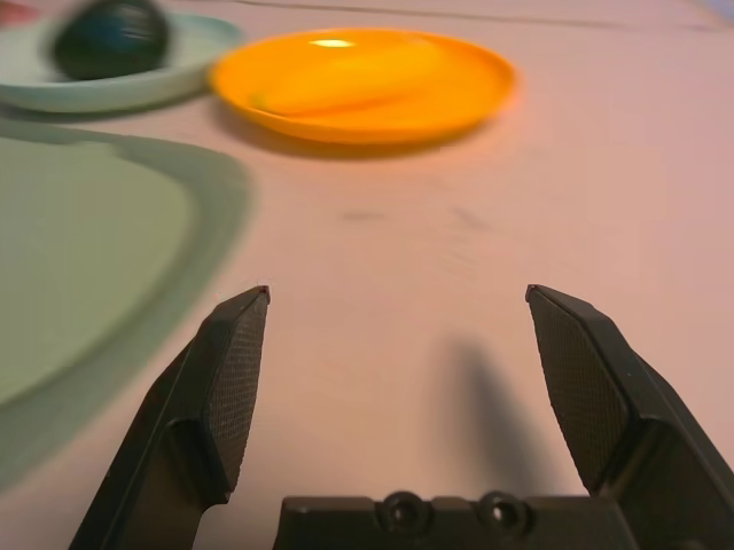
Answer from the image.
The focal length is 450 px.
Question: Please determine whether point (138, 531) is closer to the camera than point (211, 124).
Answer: Yes

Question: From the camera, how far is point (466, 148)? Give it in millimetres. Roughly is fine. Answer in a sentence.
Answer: It's 256 mm away.

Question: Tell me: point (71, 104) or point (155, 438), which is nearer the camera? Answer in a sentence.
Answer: That's point (155, 438).

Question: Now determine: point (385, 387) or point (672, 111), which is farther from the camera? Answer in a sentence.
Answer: My answer is point (672, 111).

